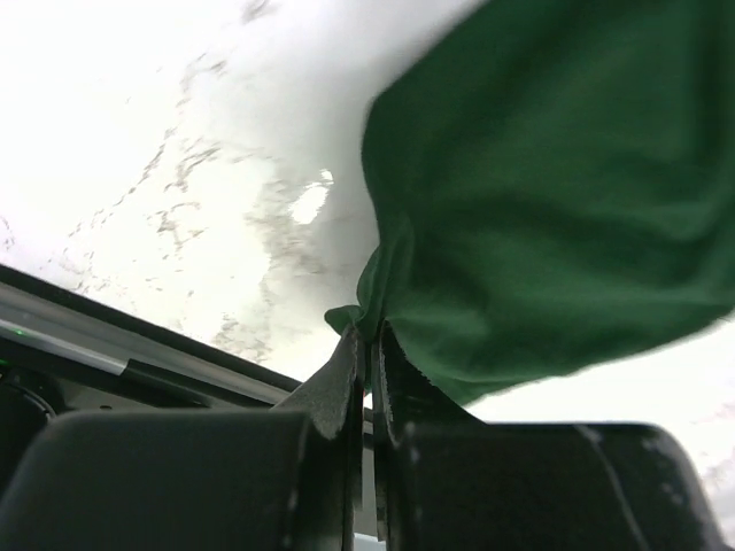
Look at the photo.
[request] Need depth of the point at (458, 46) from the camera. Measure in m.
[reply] 0.139 metres
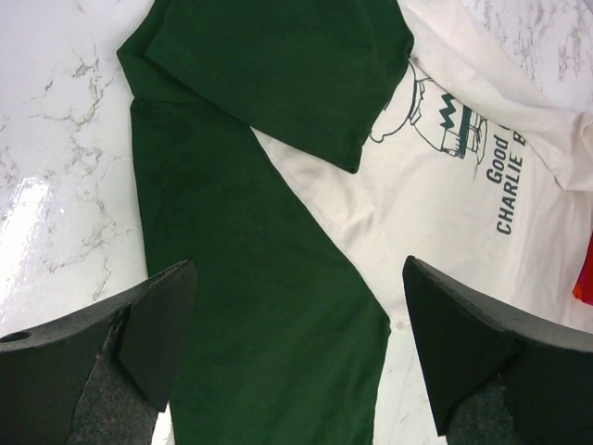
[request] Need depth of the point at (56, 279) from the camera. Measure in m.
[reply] 0.228 metres
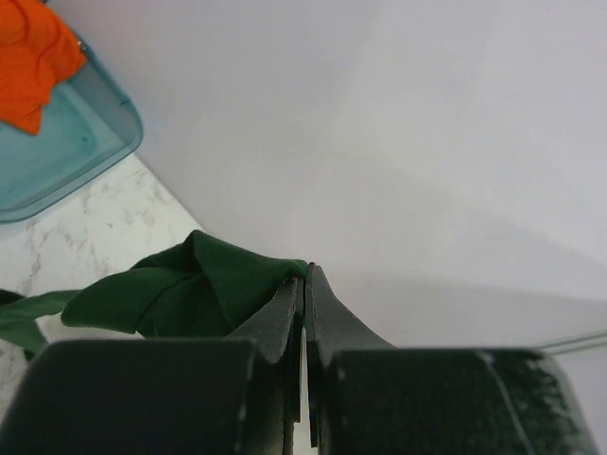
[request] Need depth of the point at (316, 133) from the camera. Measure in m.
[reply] 0.672 metres
